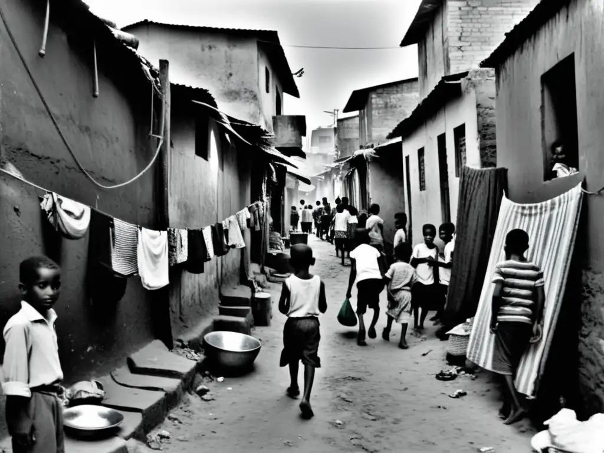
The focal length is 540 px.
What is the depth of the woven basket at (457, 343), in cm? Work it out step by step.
Opposite edges: (447, 345), (468, 345)
Actual span ~ 28.1 cm
Span in pixels = 468 - 447 = 21 px
Distance from the camera = focal length * actual span / span in pixels = 540 * 28.1 / 21 = 722.6 cm
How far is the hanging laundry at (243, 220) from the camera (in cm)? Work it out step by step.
Opposite edges: (241, 209), (247, 228)
Actual span ~ 34.5 cm
Span in pixels = sqrt((247 - 241)**2 + (228 - 209)**2) = 20 px
Distance from the camera = focal length * actual span / span in pixels = 540 * 34.5 / 20 = 931.5 cm
